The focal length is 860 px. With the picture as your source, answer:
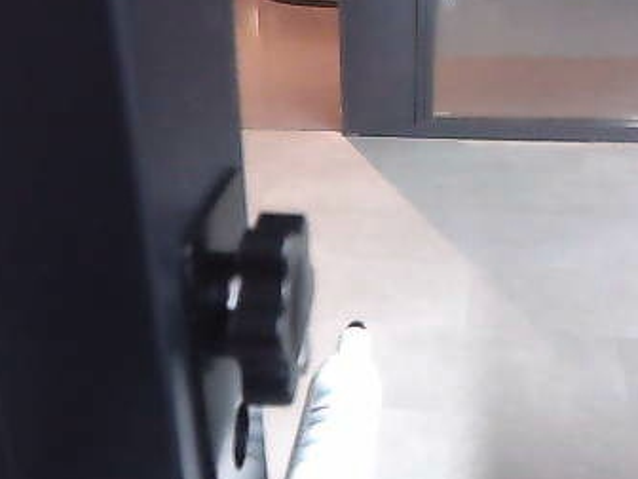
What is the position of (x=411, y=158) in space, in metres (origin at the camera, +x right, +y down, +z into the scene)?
(0.289, -0.253, 2.715)

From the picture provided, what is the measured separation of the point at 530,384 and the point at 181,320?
1.570 meters

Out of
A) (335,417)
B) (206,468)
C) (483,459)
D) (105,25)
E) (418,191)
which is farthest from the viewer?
(418,191)

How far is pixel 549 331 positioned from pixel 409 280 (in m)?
0.361

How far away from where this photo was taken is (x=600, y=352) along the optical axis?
1677 mm

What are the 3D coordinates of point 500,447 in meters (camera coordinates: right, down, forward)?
(0.305, 0.349, 1.433)

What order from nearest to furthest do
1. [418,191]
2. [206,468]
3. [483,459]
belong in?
[206,468]
[483,459]
[418,191]

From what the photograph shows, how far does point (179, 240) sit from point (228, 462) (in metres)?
0.035

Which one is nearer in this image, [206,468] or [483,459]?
[206,468]

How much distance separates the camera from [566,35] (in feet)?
8.728

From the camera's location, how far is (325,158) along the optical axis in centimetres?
274.6

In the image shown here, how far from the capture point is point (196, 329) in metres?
0.098

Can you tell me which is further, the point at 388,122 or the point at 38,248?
the point at 388,122

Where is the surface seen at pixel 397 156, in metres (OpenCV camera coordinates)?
(0.250, -0.261, 2.738)

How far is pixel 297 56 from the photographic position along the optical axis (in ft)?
10.297

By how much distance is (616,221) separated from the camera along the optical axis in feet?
7.320

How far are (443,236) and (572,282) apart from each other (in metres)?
0.373

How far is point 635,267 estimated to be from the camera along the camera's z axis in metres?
1.995

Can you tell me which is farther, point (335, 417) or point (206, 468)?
point (335, 417)

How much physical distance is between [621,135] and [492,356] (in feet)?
4.430

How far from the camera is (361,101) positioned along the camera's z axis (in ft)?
9.366

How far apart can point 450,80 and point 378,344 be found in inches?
51.31

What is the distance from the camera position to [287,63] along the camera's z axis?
315.7cm
